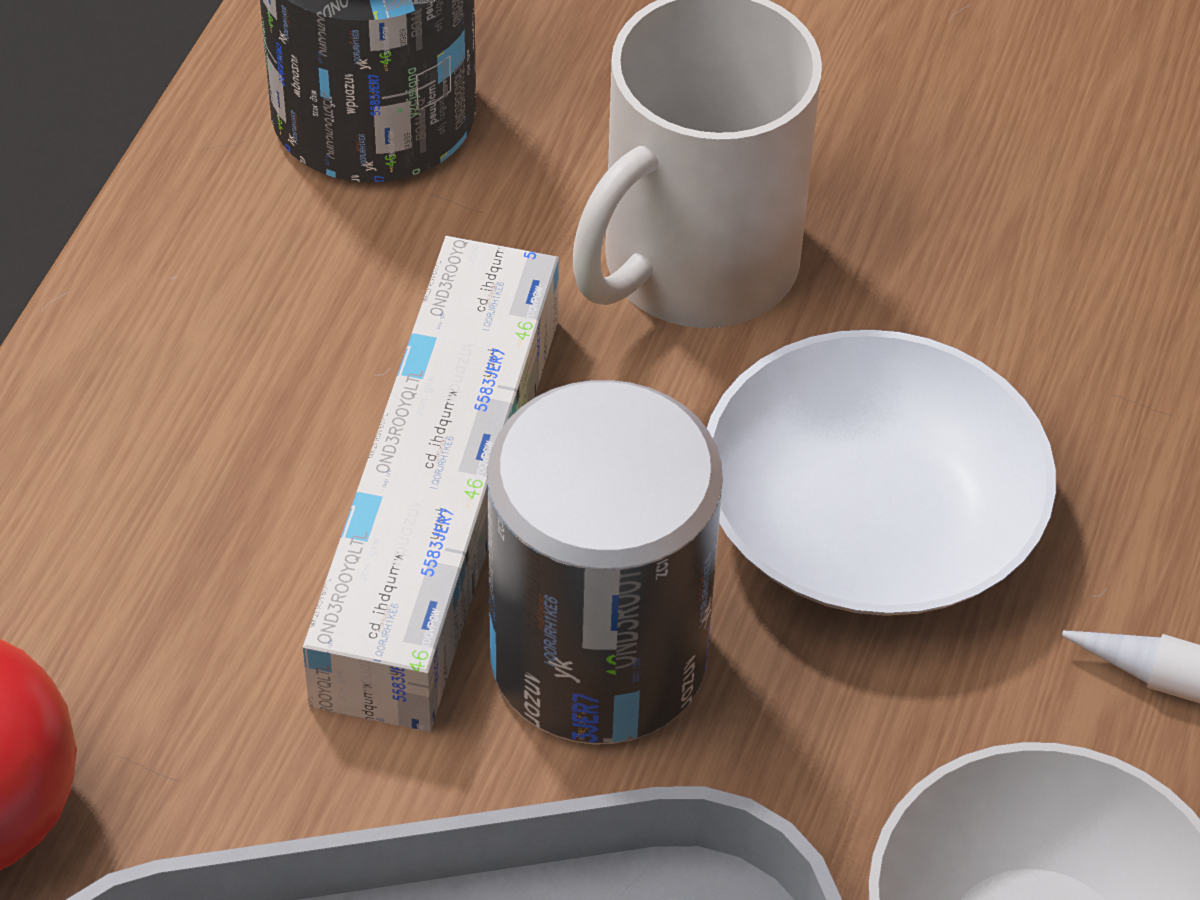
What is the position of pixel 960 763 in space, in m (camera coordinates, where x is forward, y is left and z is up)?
(0.968, -0.115, -0.100)

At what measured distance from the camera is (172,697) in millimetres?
1022

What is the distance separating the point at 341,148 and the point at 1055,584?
12.43 inches

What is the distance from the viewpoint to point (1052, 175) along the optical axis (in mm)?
1176

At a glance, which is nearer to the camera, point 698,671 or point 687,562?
point 687,562

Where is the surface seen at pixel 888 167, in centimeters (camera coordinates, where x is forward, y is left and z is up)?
(117.7, -11.2, 11.0)

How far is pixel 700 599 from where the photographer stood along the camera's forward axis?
973mm

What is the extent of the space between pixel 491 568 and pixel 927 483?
0.605 feet

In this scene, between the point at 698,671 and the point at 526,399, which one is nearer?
the point at 698,671

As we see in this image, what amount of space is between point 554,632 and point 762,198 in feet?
0.654

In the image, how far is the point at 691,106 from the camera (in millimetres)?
1133

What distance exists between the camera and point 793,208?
1.096 meters

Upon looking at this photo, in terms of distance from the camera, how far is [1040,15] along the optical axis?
1230 millimetres

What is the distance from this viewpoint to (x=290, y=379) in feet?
3.631

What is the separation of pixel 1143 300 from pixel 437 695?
0.319 metres

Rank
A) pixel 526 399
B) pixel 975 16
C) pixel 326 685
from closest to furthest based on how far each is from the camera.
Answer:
pixel 326 685 → pixel 526 399 → pixel 975 16

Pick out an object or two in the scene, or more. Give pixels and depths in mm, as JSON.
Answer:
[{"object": "bowl", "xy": [881, 472], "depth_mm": 1081}, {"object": "can", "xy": [602, 559], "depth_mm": 928}]

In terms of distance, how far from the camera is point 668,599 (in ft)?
3.126
